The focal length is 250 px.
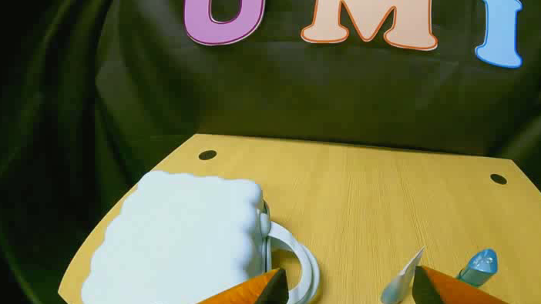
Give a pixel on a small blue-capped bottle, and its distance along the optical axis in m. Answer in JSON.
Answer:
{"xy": [478, 266], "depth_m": 0.143}

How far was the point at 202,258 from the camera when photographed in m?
0.228

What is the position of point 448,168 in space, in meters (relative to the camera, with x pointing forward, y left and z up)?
(0.505, -0.448, -0.042)

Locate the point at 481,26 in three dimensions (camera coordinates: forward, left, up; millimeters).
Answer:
(386, -495, 405)

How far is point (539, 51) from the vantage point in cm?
32.5

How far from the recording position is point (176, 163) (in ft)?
2.121

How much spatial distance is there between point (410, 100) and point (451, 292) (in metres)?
0.592

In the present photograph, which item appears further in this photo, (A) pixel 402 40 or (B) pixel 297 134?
(B) pixel 297 134

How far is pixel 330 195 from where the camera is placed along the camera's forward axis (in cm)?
46.4

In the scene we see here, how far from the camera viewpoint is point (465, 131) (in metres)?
0.532

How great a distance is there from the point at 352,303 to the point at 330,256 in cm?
9.2

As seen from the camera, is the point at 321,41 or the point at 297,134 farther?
the point at 297,134

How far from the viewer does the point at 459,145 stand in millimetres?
556

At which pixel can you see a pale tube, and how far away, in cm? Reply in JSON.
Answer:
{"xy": [403, 280], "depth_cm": 20.8}

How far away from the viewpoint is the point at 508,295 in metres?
0.168

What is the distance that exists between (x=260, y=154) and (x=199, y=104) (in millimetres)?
292

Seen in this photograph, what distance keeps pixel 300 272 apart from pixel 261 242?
0.253ft

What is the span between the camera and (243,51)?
0.625 metres

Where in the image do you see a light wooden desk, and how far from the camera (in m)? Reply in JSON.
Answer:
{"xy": [361, 196], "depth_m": 0.446}

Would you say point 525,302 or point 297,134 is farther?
point 297,134
